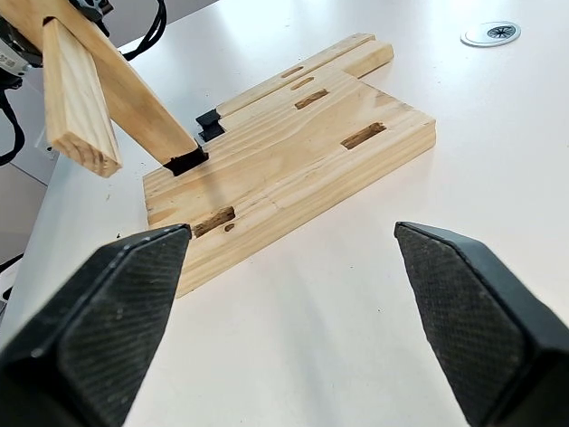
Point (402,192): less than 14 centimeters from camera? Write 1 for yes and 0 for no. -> 0
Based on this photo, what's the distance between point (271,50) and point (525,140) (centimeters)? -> Straight line: 38.4 centimeters.
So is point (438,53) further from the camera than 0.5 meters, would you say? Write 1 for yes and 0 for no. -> 0
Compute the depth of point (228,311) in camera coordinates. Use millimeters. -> Depth: 191 millimeters.
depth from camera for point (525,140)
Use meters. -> Estimated at 0.200 meters.
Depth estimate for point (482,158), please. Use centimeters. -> I'd estimate 20.2 centimeters.
